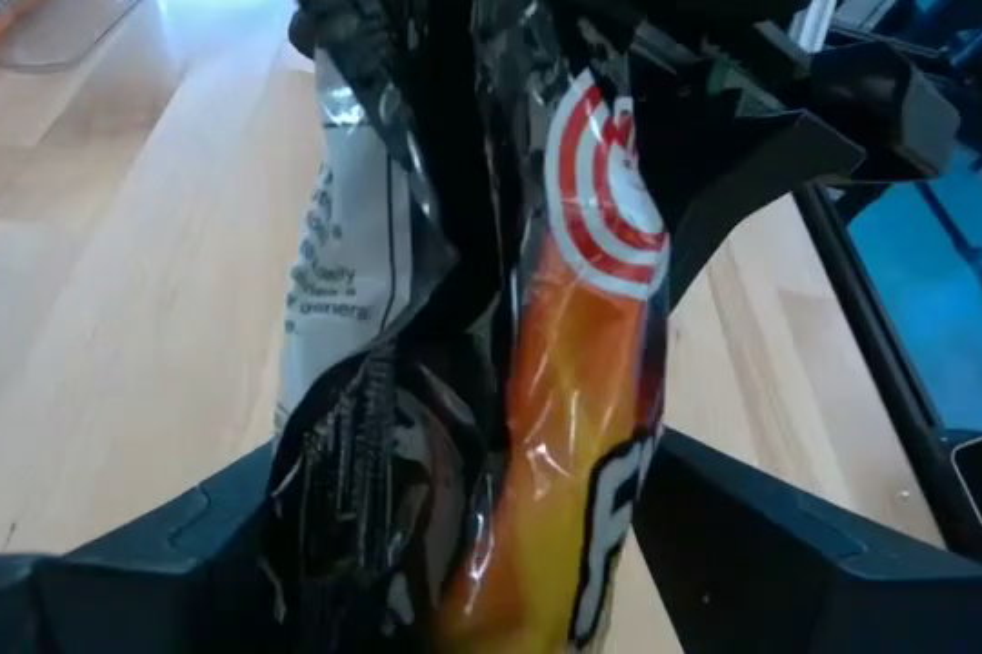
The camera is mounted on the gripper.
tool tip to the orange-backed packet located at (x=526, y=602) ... 4.4 centimetres
